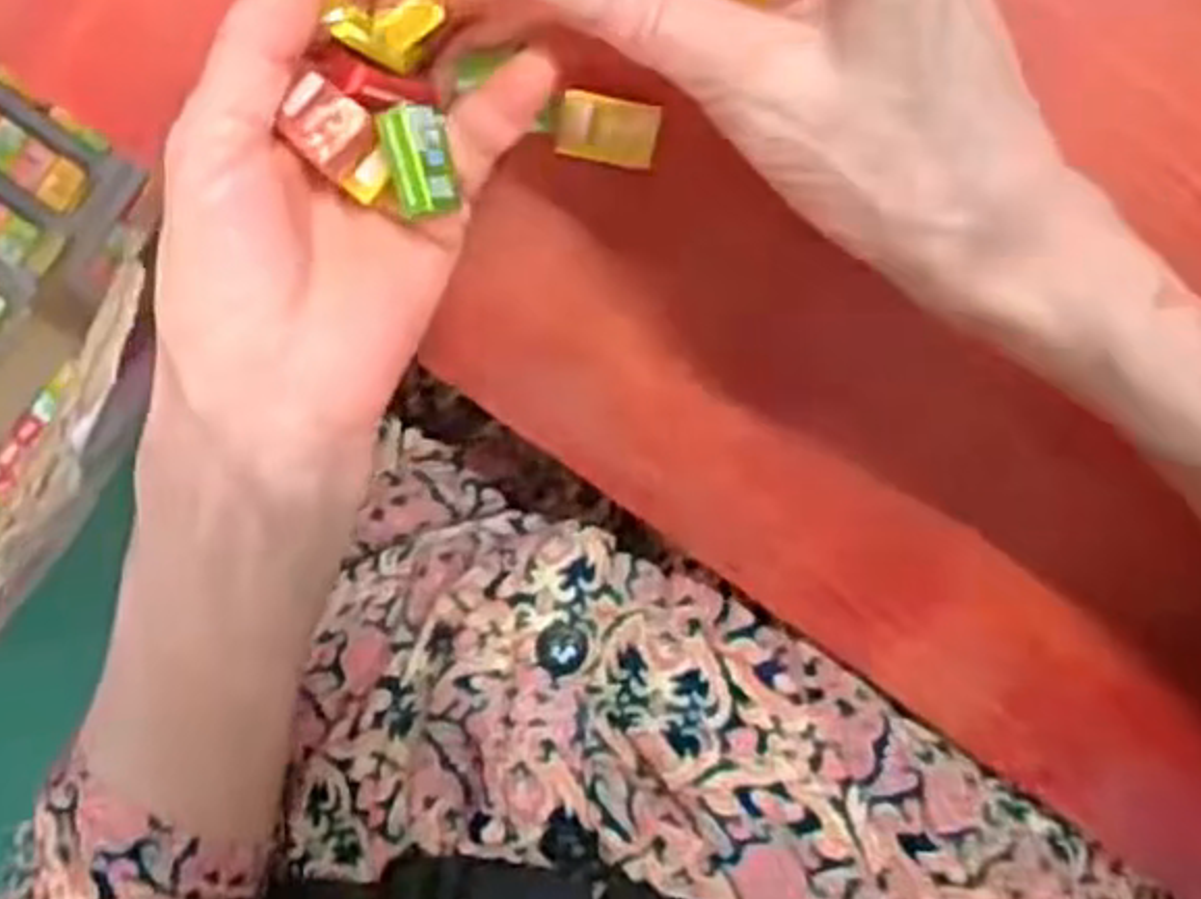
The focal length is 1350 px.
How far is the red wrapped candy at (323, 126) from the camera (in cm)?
31.1
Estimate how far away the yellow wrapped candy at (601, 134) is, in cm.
35.0
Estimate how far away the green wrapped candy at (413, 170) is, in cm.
31.1
